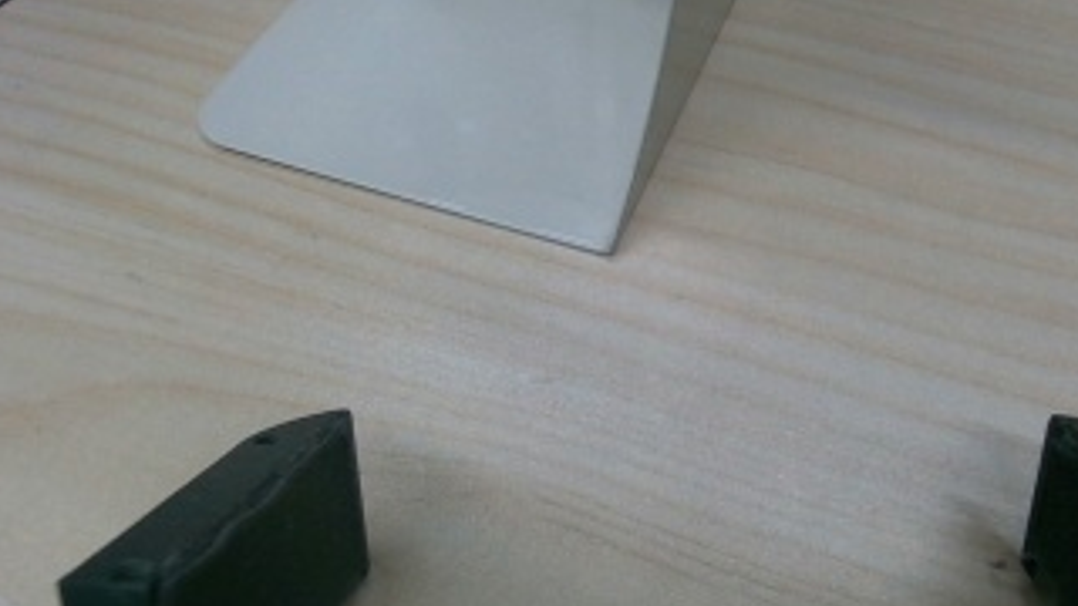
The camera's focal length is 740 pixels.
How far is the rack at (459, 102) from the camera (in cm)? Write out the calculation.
Physical size ≈ 8.9 cm
Opposite edges: (203, 121), (675, 121)
Apparent size = 675 - 203 = 472 px
Depth = focal length * physical size / apparent size = 740 * 8.9 / 472 = 14.0 cm
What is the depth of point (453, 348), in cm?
11.3
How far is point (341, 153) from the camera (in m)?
0.13
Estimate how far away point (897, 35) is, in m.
0.15
